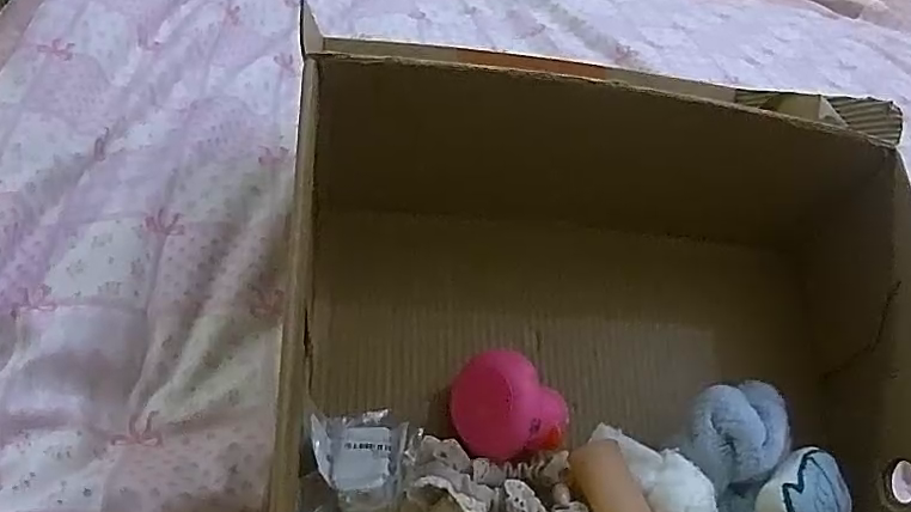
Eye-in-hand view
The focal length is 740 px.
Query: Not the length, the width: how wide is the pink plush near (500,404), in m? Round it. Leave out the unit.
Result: 0.05
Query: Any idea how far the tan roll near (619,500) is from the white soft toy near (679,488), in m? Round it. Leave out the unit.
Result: 0.03
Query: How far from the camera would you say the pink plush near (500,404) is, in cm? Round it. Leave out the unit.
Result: 33
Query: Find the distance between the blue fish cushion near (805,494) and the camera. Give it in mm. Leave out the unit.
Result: 304
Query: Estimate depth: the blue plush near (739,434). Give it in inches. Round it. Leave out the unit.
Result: 13
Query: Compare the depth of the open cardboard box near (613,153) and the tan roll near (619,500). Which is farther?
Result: open cardboard box
